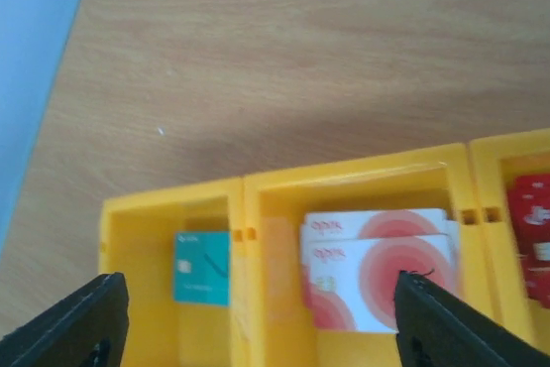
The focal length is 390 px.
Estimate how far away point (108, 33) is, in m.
0.451
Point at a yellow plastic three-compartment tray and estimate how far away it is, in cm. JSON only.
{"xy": [259, 347], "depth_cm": 20.5}
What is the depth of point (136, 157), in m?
0.388
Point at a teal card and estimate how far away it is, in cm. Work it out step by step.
Pixel: (202, 253)
Edges: (201, 232), (201, 303)
Apparent span = 303 - 232 = 71 px
Real span ≈ 5.3 cm
Distance = focal length · real span / apparent span = 390 · 5.3 / 71 = 29.1 cm
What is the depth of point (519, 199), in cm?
20.1
